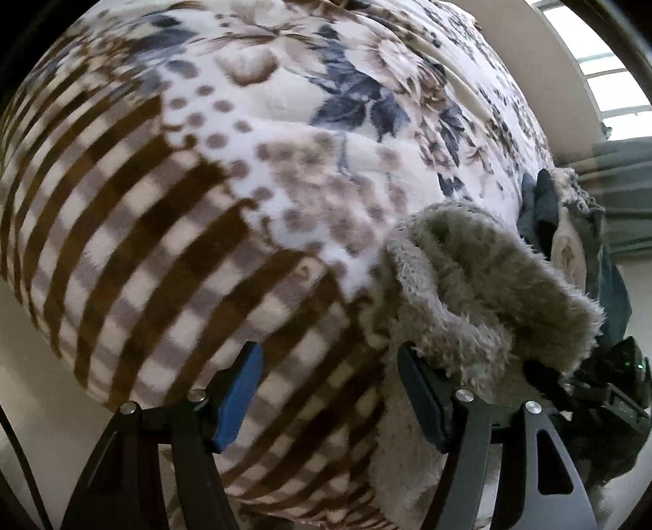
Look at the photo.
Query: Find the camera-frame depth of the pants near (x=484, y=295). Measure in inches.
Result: 4.3 in
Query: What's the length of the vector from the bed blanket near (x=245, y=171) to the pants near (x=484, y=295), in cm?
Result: 13.9 cm
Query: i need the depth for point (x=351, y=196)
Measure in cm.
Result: 15.9 cm
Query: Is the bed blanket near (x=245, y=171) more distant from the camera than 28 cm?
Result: No
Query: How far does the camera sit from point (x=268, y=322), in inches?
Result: 4.9 in
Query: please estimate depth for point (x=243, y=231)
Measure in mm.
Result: 121 mm
